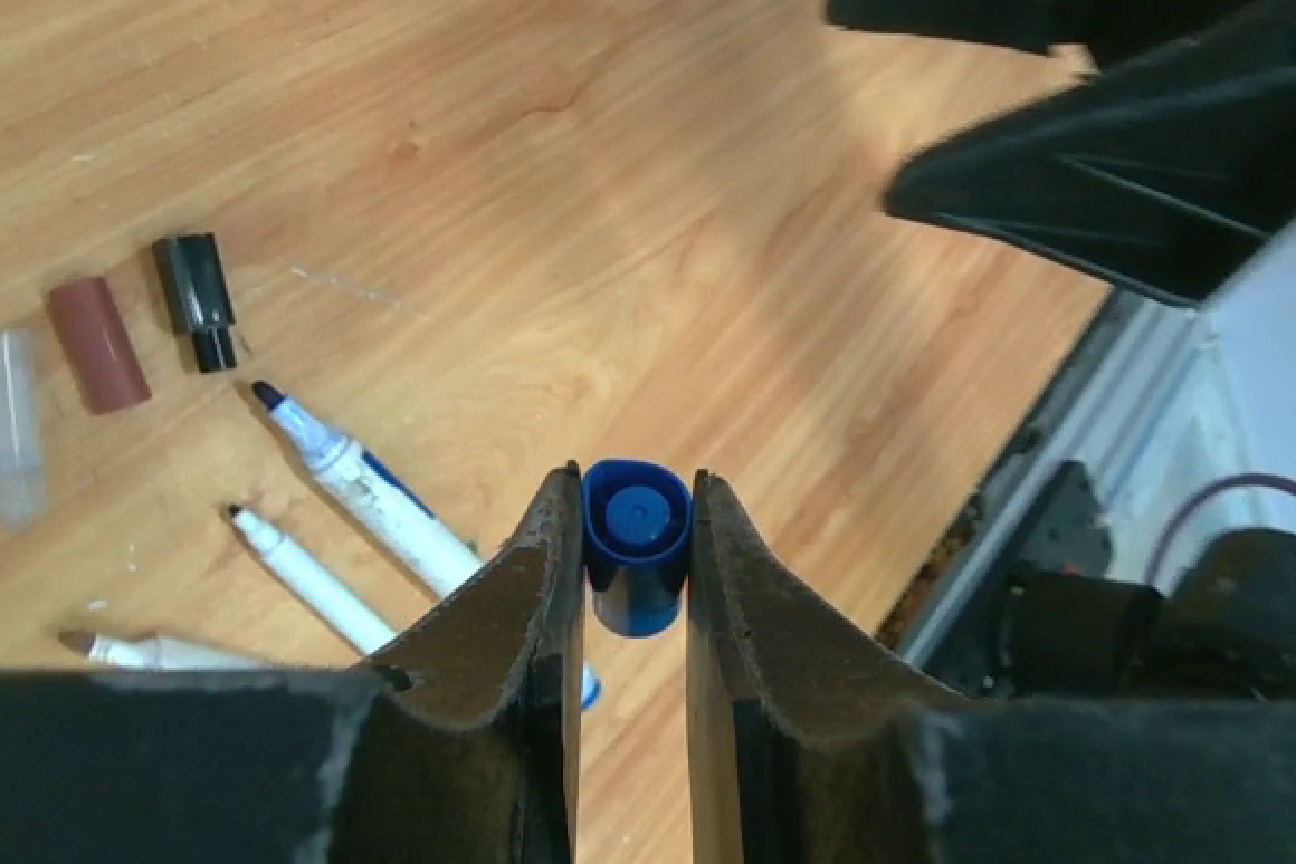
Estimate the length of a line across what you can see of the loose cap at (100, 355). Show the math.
True size: about 3.1 cm
Edge pixels: (71, 279), (122, 410)
Apparent size = sqrt((122 - 71)^2 + (410 - 279)^2) = 141 px
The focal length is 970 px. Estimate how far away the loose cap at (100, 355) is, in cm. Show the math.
Depth = focal length * true size / apparent size = 970 * 3.1 / 141 = 21.3 cm
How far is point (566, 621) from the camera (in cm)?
8.9
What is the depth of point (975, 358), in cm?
46.1
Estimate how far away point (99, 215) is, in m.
0.225
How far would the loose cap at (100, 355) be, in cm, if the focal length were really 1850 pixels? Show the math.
Depth = focal length * true size / apparent size = 1850 * 3.1 / 141 = 40.7 cm
